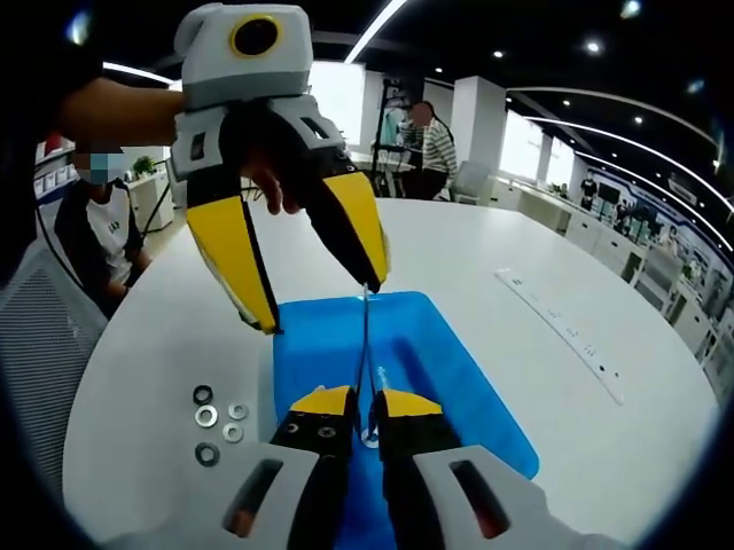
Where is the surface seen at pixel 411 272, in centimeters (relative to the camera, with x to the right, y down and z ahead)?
(6.0, -1.1, 33.8)

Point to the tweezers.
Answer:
(365, 337)

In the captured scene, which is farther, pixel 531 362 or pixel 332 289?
pixel 332 289

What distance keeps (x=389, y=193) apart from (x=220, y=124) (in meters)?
2.262

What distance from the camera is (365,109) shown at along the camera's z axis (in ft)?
11.229

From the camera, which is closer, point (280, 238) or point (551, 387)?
point (551, 387)

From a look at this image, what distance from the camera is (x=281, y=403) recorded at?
0.151 m

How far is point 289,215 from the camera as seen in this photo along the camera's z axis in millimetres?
505

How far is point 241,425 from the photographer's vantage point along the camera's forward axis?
0.428 ft

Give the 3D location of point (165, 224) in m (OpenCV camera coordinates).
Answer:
(-2.696, -0.741, 2.318)

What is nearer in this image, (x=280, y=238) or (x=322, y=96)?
(x=280, y=238)

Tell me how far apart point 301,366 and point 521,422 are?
0.191m

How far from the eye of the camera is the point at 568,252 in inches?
21.42

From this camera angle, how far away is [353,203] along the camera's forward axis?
91 mm

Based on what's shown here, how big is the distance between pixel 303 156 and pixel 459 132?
14.655ft

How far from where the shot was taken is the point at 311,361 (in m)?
0.189

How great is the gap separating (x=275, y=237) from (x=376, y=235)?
0.356 metres

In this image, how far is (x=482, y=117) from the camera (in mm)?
3048
